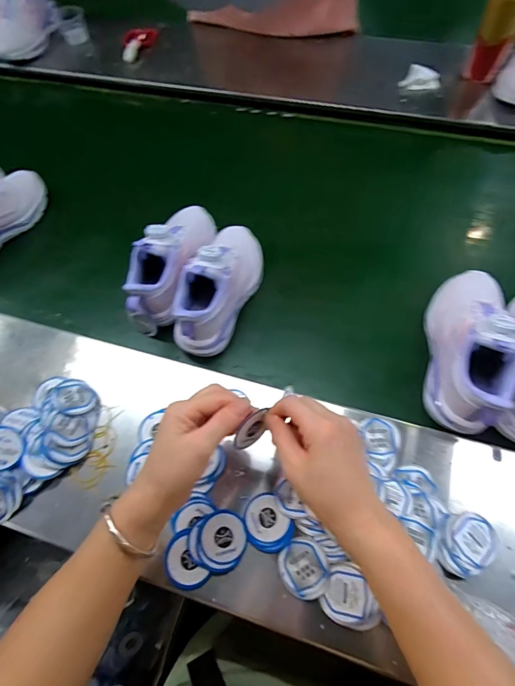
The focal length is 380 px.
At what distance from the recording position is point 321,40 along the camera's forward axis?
769 millimetres

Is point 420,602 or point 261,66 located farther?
point 261,66

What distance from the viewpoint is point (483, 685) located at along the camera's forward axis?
239 mm

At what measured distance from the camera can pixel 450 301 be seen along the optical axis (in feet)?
1.614

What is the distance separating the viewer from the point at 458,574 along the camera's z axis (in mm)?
361

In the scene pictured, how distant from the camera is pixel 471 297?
47.8cm

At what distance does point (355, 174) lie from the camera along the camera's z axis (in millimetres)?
652

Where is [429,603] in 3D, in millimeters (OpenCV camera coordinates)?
(117, 177, 257)

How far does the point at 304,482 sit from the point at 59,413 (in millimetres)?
302

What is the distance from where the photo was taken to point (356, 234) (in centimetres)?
59.6

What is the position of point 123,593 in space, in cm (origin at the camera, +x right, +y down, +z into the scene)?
(-11.4, 21.4, 32.2)

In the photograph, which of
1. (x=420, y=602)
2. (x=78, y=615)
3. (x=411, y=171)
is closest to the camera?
(x=420, y=602)

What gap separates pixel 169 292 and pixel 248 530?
1.003 ft

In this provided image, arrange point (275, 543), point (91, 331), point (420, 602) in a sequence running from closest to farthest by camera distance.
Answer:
point (420, 602) → point (275, 543) → point (91, 331)

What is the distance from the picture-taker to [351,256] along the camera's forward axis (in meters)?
0.587

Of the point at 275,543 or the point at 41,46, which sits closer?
the point at 275,543

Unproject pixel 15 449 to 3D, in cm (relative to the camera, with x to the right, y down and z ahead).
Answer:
(-27.4, 12.0, 42.7)

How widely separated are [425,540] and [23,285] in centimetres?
67.0

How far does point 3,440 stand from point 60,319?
20.1 centimetres

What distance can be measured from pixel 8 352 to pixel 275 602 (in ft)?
1.836

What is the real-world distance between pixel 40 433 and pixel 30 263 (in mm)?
334

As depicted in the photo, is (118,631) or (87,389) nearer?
(87,389)

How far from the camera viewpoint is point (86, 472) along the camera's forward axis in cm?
43.4
